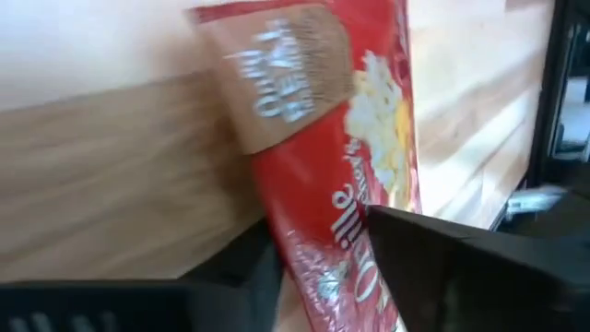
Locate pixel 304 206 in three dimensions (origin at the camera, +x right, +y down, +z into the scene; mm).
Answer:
(2, 10, 83)

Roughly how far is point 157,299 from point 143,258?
0.055 metres

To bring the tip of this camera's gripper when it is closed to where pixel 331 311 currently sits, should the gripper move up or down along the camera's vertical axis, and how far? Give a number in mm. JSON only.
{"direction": "down", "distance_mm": 27}

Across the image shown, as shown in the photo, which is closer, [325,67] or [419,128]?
[325,67]

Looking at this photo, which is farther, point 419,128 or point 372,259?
point 419,128

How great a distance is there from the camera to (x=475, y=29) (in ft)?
0.745

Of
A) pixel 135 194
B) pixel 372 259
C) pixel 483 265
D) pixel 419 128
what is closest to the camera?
pixel 483 265

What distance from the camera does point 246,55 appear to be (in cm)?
6.8

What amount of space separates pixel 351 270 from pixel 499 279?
0.062m

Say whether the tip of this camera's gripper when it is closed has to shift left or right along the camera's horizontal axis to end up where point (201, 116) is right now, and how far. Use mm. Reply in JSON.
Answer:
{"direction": "left", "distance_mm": 38}

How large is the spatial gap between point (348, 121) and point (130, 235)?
0.228ft

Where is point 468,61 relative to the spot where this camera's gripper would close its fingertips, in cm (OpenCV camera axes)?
(12.3, -10.3, 12.0)

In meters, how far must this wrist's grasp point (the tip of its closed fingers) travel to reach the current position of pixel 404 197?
0.041

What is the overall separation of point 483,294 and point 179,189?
3.03 inches

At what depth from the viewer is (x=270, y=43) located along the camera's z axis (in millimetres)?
71

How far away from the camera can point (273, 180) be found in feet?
0.254

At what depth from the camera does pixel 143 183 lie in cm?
8.0

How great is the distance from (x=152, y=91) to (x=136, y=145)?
1.4cm

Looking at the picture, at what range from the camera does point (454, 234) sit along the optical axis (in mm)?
64

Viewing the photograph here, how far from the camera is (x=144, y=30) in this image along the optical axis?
0.072 m

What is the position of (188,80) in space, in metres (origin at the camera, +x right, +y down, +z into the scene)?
(-0.030, -0.024, 0.082)

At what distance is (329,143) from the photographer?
0.086 metres

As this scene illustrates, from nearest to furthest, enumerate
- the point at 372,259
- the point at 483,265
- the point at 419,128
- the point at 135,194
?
the point at 483,265
the point at 135,194
the point at 372,259
the point at 419,128

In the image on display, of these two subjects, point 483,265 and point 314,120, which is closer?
point 483,265

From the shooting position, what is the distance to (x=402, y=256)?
0.076 meters

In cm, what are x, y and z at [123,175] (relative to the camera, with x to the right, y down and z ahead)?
(-4.4, 0.2, 7.6)

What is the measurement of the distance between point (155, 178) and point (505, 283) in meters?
0.080
